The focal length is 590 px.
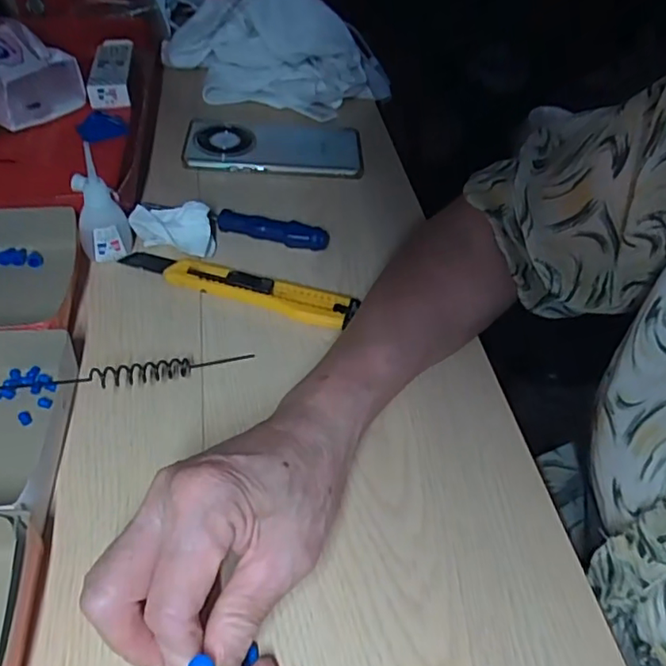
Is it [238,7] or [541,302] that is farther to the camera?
[238,7]

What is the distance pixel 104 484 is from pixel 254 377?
0.359 ft

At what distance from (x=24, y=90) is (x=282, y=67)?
0.250 metres

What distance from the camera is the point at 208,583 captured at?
0.755ft

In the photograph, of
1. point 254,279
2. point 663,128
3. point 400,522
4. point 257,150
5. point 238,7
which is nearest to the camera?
point 663,128

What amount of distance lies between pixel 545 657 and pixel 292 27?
56.3 centimetres

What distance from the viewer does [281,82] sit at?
1.995 ft

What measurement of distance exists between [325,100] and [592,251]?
1.187ft

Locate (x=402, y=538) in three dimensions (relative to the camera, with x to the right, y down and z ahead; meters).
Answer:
(0.036, 0.109, 0.315)

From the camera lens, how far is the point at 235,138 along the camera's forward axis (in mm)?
541

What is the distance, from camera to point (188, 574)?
0.226 metres

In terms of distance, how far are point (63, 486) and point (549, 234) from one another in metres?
0.314

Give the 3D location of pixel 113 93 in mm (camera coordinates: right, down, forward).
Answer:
(-214, -234, 561)

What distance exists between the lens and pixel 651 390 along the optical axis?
291mm

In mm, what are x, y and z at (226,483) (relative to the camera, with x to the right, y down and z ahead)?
(-43, 60, 235)

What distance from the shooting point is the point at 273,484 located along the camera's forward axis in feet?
0.823

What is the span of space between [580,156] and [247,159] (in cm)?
29.2

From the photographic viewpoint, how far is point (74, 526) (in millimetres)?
300

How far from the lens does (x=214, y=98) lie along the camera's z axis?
0.602m

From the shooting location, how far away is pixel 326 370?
313 mm

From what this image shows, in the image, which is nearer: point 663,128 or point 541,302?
point 663,128

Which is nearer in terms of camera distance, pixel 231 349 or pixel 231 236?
pixel 231 349

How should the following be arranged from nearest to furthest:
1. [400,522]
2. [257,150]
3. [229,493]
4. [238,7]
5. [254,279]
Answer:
[229,493]
[400,522]
[254,279]
[257,150]
[238,7]
